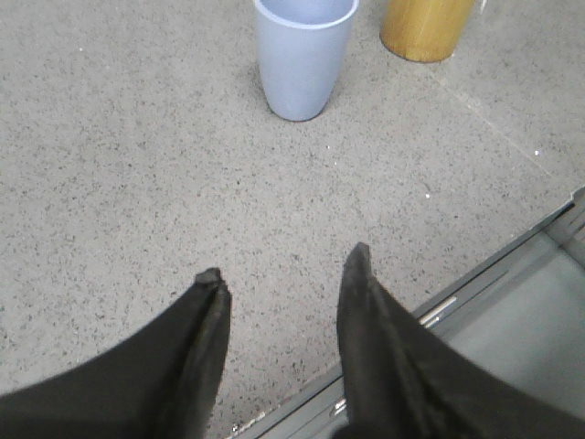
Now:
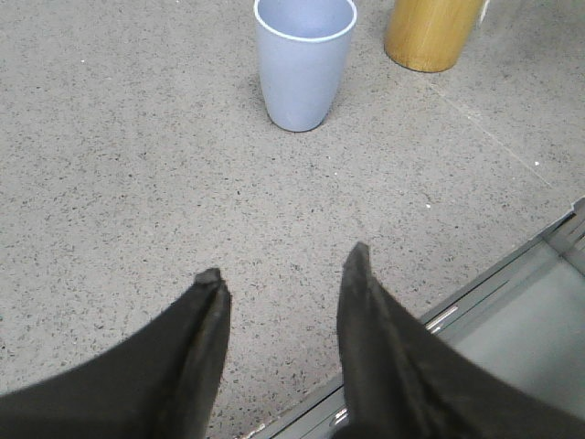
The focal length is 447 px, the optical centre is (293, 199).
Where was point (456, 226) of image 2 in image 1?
[456, 215]
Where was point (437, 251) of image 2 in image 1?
[436, 241]
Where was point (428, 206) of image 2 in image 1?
[427, 195]
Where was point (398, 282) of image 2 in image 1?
[397, 271]
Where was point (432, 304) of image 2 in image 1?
[431, 293]
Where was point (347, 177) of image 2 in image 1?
[347, 167]
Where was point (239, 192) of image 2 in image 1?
[239, 182]
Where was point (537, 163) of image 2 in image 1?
[536, 152]
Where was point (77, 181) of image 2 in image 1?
[76, 171]
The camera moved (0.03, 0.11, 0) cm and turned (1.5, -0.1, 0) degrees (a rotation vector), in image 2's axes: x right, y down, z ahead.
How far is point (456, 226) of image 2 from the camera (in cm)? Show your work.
Match in image 1: (456, 215)
Lens distortion: small
With the camera's turn undone = (456, 215) rotated by (-1.5, 0.1, 0) degrees = (457, 227)
Parallax in x = 457 − 456 = 1 px, too small to triangulate
Estimated depth ≈ 35.7 cm
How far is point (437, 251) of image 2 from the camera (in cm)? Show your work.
Match in image 1: (436, 241)
Lens distortion: small
With the camera's turn undone = (436, 241) rotated by (-1.5, 0.1, 0) degrees = (437, 253)
Parallax in y = 253 − 251 = 2 px, too small to triangulate
Estimated depth ≈ 34.2 cm
